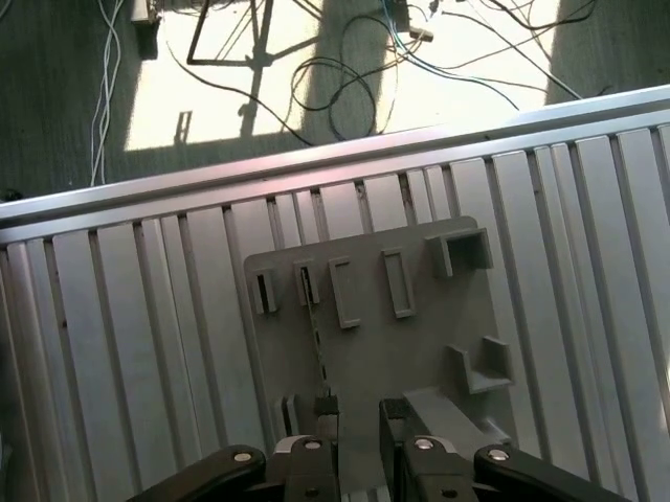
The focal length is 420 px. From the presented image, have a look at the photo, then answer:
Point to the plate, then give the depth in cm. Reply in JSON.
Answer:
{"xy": [419, 345], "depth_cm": 35.7}

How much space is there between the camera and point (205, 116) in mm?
1205

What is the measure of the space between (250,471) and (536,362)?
0.336m

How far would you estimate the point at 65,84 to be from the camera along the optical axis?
1.200 meters

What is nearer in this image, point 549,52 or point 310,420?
point 310,420

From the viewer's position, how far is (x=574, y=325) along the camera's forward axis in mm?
368

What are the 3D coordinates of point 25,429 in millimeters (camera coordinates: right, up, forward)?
(-265, -149, 354)

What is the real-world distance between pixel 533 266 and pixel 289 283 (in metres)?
0.217

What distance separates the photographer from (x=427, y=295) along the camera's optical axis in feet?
1.177

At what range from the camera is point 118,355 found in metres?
0.358

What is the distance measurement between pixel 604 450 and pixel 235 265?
1.205ft

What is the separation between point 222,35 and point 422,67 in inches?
23.49

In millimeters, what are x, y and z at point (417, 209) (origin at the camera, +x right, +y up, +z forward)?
(74, 42, 369)

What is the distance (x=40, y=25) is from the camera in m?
1.199

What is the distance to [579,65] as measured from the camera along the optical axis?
124.7cm

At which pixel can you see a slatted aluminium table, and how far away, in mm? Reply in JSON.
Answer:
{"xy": [105, 366], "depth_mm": 357}

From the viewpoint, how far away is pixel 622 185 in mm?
376

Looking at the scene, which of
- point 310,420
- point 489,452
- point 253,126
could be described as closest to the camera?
point 489,452

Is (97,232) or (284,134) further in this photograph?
(284,134)
